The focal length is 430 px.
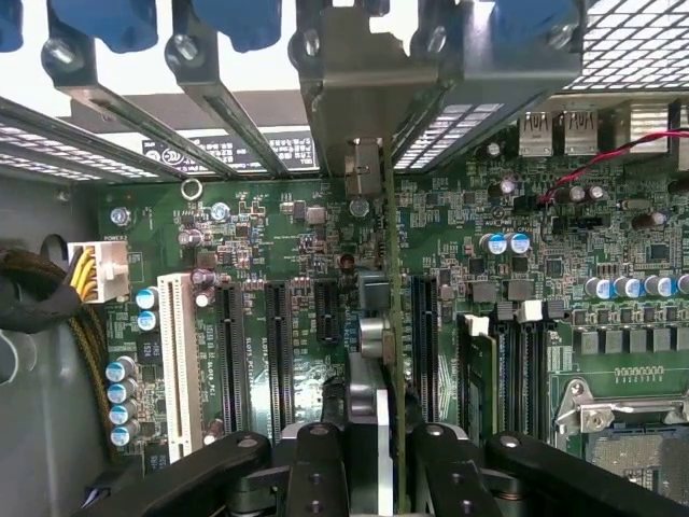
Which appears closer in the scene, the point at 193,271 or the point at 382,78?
the point at 382,78

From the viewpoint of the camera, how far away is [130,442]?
180mm

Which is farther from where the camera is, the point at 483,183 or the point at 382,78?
the point at 483,183

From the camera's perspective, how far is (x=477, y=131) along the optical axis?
0.356 feet

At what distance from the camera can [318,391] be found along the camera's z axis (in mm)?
182

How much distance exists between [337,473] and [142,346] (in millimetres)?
124

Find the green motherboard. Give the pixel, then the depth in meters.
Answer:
(290, 231), 0.179 meters

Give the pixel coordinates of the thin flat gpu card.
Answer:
(392, 322)

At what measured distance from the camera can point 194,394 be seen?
6.89 inches

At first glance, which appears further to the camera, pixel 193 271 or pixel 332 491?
pixel 193 271

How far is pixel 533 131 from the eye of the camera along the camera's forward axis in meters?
0.162

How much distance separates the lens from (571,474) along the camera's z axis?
0.085 metres

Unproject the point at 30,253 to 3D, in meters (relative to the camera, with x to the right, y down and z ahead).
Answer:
(-0.103, -0.003, 0.139)

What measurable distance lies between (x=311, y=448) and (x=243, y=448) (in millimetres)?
16

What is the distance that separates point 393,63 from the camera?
7.3 centimetres

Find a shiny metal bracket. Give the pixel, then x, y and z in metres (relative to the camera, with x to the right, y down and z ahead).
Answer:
[362, 96], at (0.004, -0.032, 0.081)

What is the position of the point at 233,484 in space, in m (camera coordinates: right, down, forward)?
(-0.024, 0.048, 0.091)

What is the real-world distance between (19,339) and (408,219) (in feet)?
0.476

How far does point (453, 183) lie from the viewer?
179 mm

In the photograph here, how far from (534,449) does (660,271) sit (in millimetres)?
134
